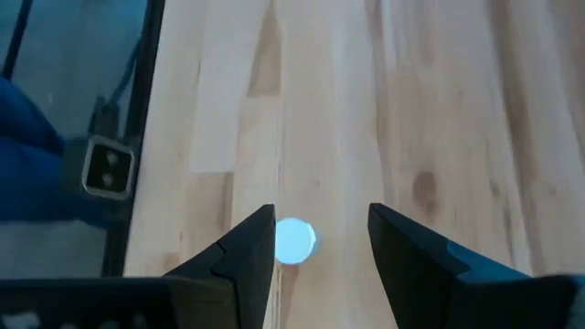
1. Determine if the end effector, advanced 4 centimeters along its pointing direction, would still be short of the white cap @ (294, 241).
yep
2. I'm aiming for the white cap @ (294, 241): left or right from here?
left
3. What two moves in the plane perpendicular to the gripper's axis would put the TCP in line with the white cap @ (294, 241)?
1.3 centimeters left, 4.8 centimeters down
